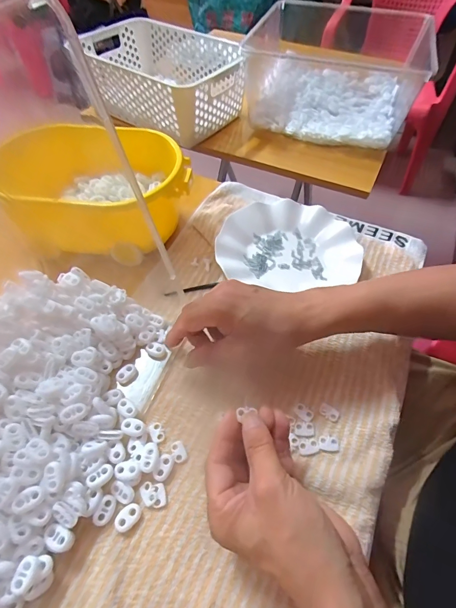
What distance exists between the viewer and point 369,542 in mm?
278

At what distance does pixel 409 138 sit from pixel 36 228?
146.4 cm

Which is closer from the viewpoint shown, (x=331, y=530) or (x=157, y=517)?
(x=331, y=530)

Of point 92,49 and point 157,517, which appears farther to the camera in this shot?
point 92,49

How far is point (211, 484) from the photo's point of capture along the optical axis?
9.99 inches

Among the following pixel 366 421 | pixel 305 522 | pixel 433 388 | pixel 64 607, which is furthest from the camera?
pixel 433 388

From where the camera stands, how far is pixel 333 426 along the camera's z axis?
32.9 cm

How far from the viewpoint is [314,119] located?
66.8 centimetres

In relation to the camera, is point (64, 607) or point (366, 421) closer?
point (64, 607)

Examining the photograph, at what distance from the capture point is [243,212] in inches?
19.01

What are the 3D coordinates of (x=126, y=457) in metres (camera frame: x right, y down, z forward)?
(-0.090, 0.136, 0.304)

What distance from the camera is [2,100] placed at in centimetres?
186.8

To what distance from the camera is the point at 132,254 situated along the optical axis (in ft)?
1.412

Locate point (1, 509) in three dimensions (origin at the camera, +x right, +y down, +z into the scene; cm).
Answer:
(-16.9, 15.4, 25.7)

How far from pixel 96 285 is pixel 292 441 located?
25.6cm

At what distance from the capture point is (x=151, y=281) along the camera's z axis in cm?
41.5

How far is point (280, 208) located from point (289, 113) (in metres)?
0.292

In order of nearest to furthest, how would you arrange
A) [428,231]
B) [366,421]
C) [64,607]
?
[64,607] → [366,421] → [428,231]

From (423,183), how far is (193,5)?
1.196 metres

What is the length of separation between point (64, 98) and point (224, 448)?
7.467 feet

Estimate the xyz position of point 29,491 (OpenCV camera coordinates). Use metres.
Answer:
(-0.153, 0.144, 0.263)

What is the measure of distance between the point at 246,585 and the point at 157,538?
0.252 feet

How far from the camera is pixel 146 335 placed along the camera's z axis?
1.208ft
